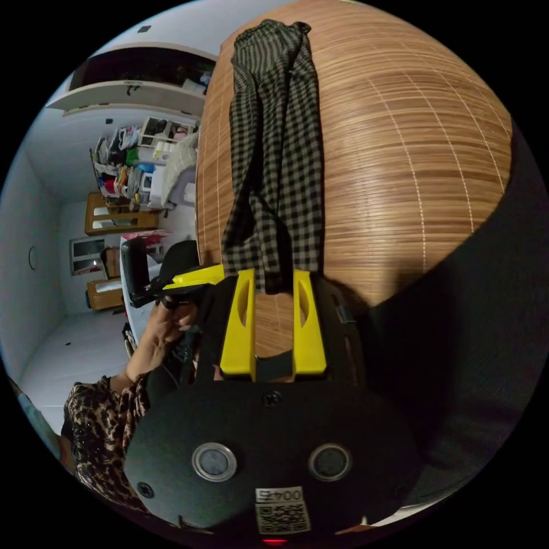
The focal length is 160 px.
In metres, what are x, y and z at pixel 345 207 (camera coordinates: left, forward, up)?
(-0.083, 0.167, 0.085)

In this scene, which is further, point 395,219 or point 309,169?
point 309,169

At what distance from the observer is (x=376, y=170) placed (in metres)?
0.133

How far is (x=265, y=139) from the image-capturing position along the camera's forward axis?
0.198 meters

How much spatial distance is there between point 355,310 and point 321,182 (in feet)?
0.546

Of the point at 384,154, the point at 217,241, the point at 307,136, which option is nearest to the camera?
the point at 384,154

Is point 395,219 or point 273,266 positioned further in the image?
point 273,266

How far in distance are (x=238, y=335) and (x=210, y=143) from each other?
1.619ft

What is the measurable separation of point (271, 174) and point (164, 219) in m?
3.931

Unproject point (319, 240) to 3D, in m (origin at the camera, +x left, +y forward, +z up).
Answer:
(-0.055, 0.191, 0.048)

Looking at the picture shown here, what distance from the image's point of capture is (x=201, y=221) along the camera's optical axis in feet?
1.266

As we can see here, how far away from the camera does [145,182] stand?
1.587 meters

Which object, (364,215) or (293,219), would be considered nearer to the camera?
(364,215)

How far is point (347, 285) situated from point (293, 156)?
0.188 m

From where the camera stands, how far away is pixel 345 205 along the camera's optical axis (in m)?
0.167

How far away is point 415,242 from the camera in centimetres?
12.5

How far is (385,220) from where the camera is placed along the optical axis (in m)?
0.142

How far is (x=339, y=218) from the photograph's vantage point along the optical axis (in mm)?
175

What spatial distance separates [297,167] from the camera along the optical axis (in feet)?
0.610

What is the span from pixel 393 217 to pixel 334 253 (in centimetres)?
8.2

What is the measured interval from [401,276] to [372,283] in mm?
35

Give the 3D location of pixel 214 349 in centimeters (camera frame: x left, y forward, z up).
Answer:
(2.8, 6.7, -3.2)

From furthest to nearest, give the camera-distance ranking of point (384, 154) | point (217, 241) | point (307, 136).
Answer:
point (217, 241), point (307, 136), point (384, 154)
